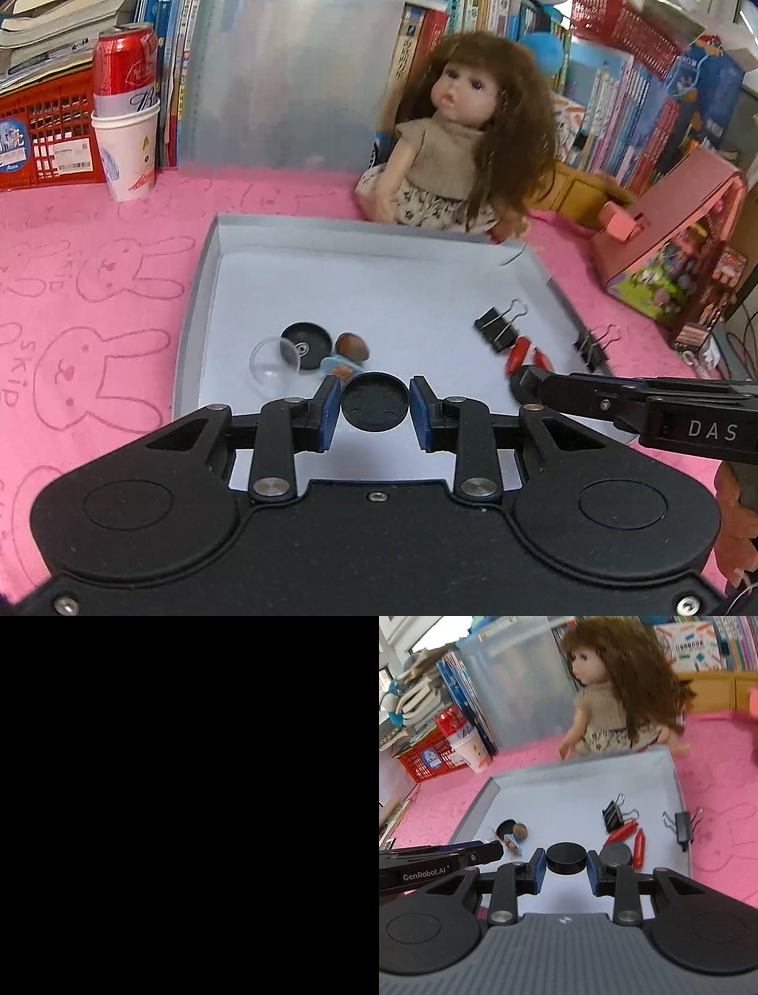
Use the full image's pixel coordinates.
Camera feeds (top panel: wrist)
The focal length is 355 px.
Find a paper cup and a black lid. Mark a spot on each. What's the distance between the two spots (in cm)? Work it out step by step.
Paper cup: pixel (127, 151), depth ≈ 26.1 cm
Black lid: pixel (374, 404), depth ≈ 16.2 cm
Offset in the image plane ≈ 31.1 cm
Depth offset = 26.1 - 16.2 = 9.9 cm
Distance = √(offset in the image plane² + depth offset²) = √(31.1² + 9.9²) = 32.6 cm
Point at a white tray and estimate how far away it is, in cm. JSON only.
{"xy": [380, 279], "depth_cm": 29.3}
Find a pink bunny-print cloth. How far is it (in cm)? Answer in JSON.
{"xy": [95, 285], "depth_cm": 21.3}
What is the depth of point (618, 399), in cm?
12.7
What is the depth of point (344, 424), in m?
0.20
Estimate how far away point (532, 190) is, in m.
0.35
